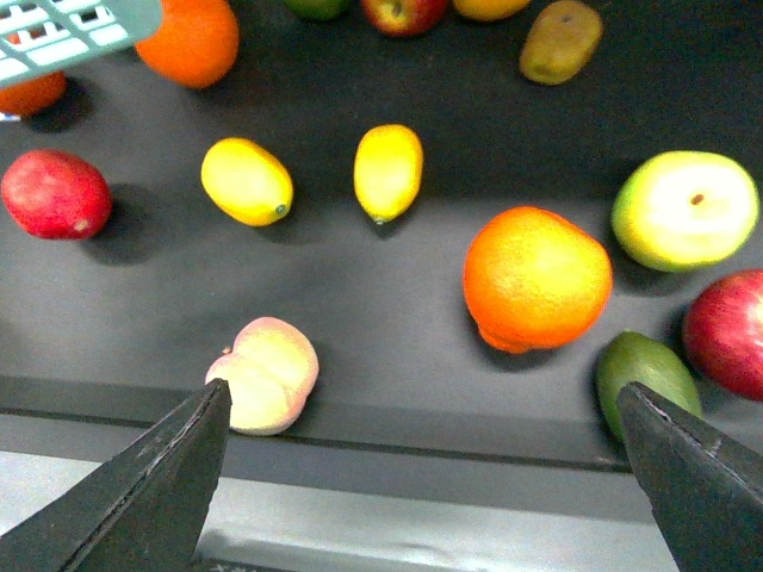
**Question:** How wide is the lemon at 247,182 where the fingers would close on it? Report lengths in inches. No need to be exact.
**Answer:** approximately 3 in

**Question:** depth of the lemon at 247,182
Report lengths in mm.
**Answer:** approximately 369 mm

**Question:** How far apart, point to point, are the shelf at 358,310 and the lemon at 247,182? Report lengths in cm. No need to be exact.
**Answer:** approximately 13 cm

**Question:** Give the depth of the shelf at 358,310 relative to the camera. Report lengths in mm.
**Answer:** approximately 382 mm

